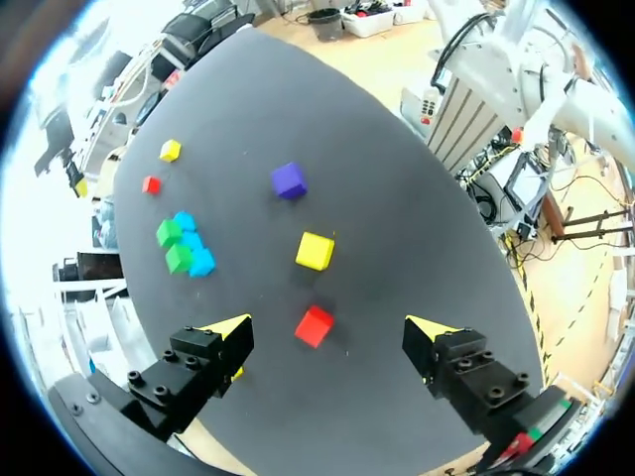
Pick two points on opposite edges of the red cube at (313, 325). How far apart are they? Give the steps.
Actual size ≈ 3.3 cm
Opposite edges: (301, 318), (327, 334)
Apparent size = √((327 - 301)² + (334 - 318)²) = 31 px
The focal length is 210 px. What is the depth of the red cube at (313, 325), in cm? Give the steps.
Distance = focal length · actual size / apparent size = 210 · 3.3 / 31 = 22.4 cm
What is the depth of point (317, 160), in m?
0.254
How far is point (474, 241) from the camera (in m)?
0.208
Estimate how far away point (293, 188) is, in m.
0.231
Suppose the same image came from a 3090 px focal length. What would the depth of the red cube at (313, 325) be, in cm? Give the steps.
Distance = focal length · actual size / apparent size = 3090 · 3.3 / 31 = 328.9 cm
